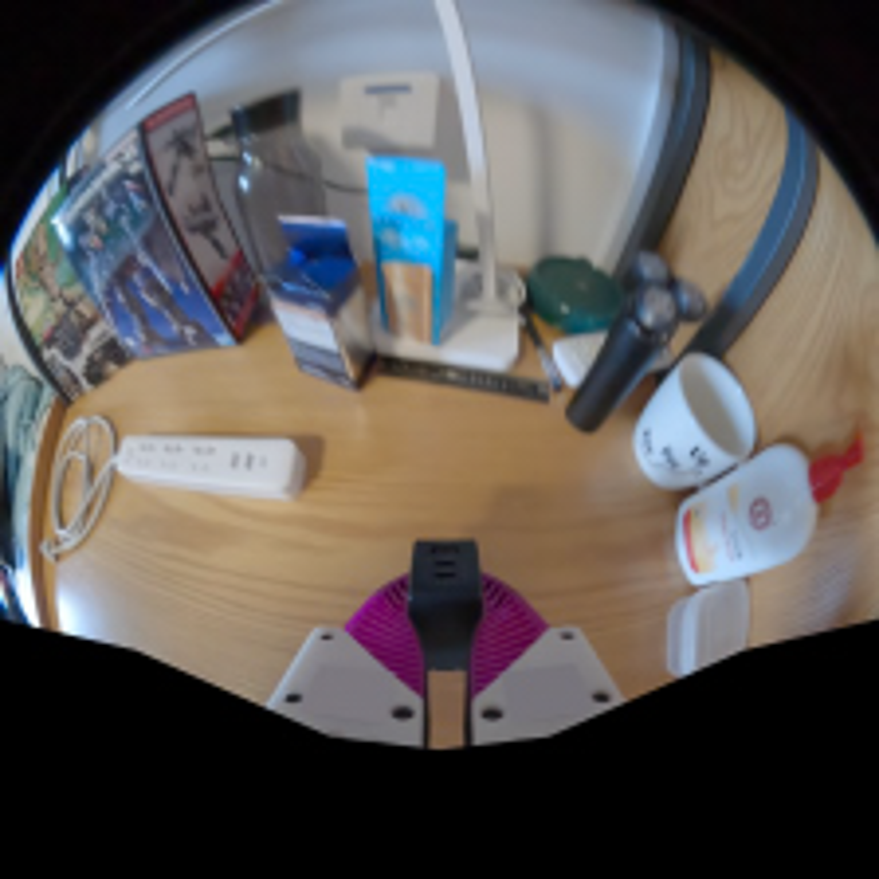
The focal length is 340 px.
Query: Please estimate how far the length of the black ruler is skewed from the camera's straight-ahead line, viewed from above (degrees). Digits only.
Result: 85
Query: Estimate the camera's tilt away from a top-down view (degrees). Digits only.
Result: 26
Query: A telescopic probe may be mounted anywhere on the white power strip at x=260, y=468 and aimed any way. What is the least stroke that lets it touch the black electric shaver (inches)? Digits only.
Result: 8.3
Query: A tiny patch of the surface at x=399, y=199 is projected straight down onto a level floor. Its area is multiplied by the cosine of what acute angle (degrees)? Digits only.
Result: 89
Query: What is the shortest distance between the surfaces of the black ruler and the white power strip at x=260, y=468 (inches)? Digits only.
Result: 4.0
